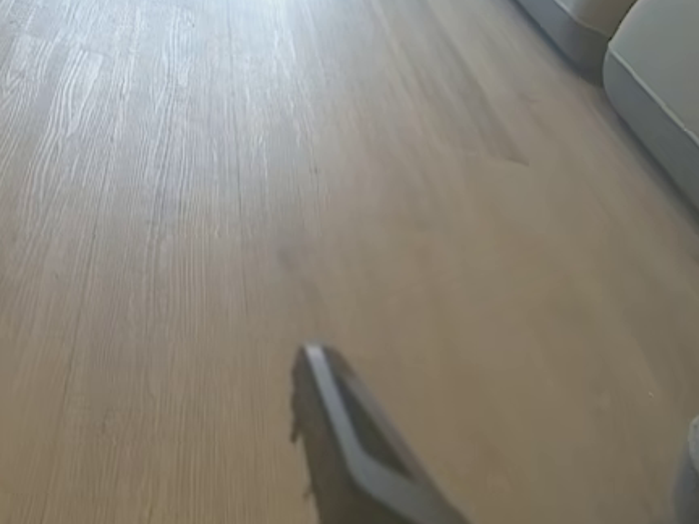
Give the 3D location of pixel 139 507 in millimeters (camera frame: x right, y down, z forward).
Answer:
(-173, 205, 635)

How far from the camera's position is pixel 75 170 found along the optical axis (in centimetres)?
96.9

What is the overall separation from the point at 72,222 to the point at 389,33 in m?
1.091

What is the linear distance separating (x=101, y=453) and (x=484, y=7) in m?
1.828

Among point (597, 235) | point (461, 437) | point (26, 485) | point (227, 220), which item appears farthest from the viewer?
point (597, 235)

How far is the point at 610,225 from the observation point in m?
1.403

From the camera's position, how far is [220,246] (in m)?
0.964

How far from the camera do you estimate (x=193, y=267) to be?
0.908 meters

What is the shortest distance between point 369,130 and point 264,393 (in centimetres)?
68.5

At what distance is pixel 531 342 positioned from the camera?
1.049 metres

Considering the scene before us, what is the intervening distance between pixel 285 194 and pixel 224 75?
35.2 centimetres

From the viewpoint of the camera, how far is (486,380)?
0.951 metres

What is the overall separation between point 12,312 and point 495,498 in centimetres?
50.8

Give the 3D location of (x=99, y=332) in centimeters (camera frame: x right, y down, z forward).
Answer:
(-25.2, 7.1, 76.9)

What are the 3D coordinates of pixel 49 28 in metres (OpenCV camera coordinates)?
(-0.501, -0.398, 1.261)

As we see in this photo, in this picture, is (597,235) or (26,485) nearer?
(26,485)

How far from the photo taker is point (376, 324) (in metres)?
0.956

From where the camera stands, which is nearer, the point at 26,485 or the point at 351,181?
the point at 26,485

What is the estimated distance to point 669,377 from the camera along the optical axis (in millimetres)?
1102

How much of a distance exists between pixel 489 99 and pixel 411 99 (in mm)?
210

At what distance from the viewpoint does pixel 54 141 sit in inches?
39.58

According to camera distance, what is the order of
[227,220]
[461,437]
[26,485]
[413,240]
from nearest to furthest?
1. [26,485]
2. [461,437]
3. [227,220]
4. [413,240]
